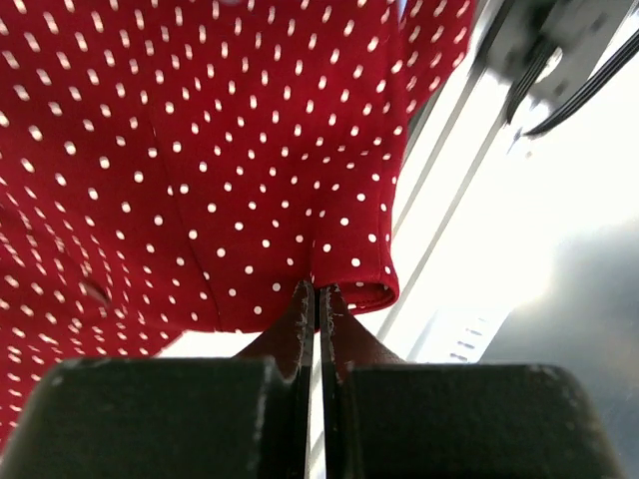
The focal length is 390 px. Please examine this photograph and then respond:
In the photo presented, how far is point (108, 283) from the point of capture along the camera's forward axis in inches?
8.38

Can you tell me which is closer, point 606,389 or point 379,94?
point 379,94

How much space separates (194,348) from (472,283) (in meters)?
0.198

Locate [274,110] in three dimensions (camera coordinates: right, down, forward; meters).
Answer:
(-0.025, -0.067, 0.199)

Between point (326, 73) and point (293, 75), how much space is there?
17mm

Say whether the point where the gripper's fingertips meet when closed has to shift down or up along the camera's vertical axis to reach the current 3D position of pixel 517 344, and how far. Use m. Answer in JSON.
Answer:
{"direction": "down", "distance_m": 0.064}

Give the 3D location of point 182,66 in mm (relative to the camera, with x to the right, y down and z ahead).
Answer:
(-68, -85, 187)

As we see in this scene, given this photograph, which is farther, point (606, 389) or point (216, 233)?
point (606, 389)

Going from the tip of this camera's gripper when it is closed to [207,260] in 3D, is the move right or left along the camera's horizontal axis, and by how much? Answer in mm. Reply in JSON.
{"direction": "left", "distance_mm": 61}

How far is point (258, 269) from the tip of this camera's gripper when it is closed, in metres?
0.072

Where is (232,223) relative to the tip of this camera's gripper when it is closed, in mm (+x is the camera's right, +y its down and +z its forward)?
(-47, -27, 59)

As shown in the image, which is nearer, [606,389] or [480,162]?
[480,162]

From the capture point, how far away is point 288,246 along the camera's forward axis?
212mm

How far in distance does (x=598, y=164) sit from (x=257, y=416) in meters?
0.311

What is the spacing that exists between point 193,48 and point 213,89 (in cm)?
2.0

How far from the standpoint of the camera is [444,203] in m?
0.254

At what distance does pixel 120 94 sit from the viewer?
186mm

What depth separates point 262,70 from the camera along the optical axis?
19.3 centimetres

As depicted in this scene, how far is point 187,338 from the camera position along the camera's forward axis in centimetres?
25.2

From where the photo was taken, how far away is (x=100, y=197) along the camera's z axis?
7.61 inches

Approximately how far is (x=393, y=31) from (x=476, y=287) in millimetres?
179

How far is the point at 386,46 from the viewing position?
0.648 feet

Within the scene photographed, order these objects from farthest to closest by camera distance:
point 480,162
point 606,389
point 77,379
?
1. point 606,389
2. point 480,162
3. point 77,379

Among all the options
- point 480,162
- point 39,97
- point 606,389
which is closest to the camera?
point 39,97

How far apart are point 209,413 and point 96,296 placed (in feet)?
0.726

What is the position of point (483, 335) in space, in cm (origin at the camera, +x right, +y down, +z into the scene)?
(12.3, 7.2, 29.2)

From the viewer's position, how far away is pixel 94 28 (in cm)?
17.5
